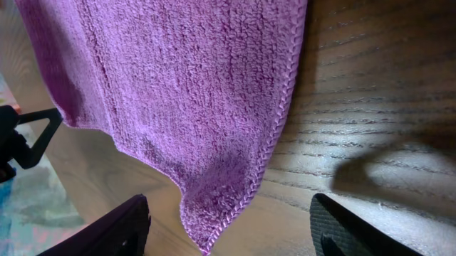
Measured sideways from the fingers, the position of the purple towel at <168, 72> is 33 mm left.
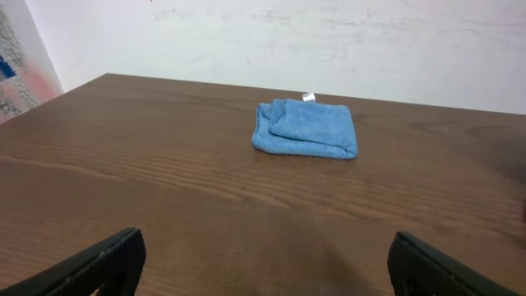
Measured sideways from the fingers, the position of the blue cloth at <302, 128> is 57 mm right.
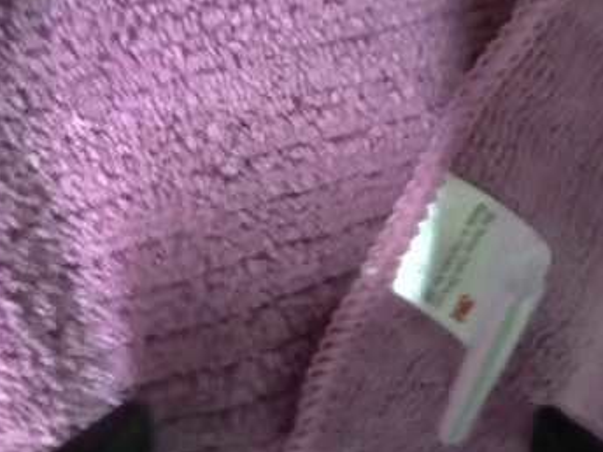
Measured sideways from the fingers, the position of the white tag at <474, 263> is 25 mm right.
